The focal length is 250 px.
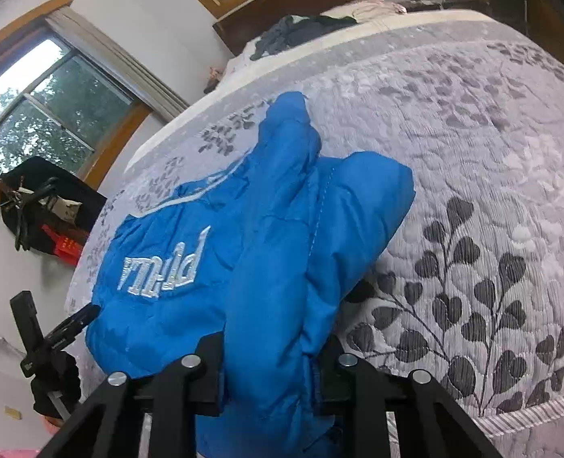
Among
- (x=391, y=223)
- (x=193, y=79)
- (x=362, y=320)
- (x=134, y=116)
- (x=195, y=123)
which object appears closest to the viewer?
(x=391, y=223)

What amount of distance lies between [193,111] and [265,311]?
82.2 cm

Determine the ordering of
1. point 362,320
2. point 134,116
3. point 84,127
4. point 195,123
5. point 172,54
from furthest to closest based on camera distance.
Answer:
point 172,54 → point 134,116 → point 84,127 → point 195,123 → point 362,320

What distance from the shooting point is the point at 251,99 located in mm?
482

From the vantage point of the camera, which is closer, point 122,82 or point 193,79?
point 122,82

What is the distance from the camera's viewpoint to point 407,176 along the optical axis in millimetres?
110

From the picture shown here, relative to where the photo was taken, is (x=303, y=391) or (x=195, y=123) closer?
(x=303, y=391)

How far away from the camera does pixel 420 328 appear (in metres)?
0.138

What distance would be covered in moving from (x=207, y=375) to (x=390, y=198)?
0.105 metres

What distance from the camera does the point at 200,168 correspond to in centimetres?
43.2

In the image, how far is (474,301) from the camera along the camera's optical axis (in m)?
0.124

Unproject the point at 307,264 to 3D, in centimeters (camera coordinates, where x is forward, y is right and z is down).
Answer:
(9.7, 1.0, 1.4)

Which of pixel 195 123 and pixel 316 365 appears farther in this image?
pixel 195 123

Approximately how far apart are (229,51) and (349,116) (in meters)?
2.924

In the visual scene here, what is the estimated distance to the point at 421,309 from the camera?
14.4cm

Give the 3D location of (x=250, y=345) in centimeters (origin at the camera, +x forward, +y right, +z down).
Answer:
(8.0, -1.1, 4.1)

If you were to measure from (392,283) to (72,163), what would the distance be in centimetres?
212.5

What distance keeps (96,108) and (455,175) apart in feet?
7.974

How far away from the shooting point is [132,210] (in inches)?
22.03

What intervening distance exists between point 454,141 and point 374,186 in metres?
0.161

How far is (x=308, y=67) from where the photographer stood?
0.431 metres

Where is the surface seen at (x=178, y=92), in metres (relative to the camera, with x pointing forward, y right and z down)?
(2.131, -1.038, -1.436)

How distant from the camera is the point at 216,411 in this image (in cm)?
6.0
